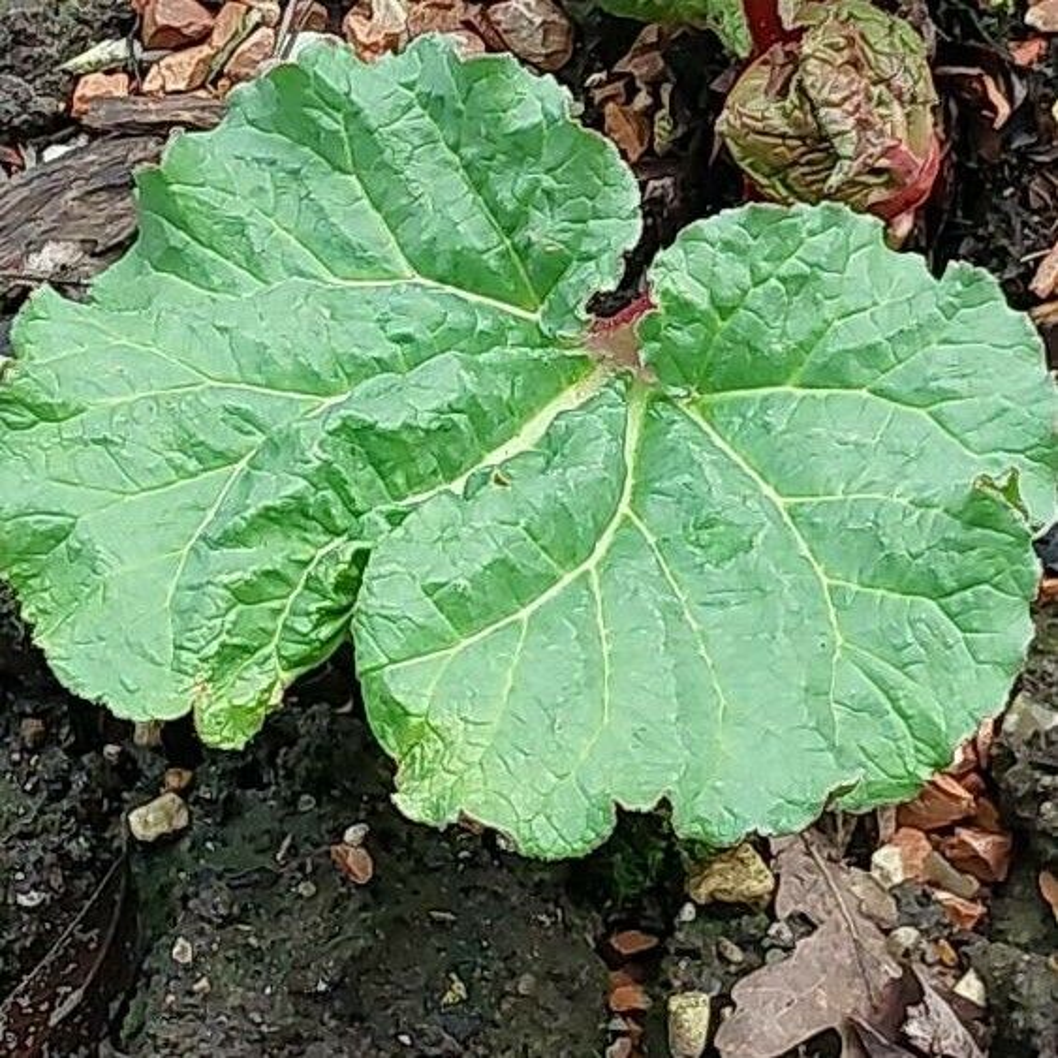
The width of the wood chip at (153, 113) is 1.1 cm.
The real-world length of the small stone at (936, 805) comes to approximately 2.3 cm.
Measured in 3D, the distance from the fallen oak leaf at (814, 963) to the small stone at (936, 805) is 6.6 cm.
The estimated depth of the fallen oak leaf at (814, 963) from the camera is 87.7 cm.
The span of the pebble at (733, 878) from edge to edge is 1.5 cm.
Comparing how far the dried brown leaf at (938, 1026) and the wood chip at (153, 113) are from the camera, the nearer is the dried brown leaf.
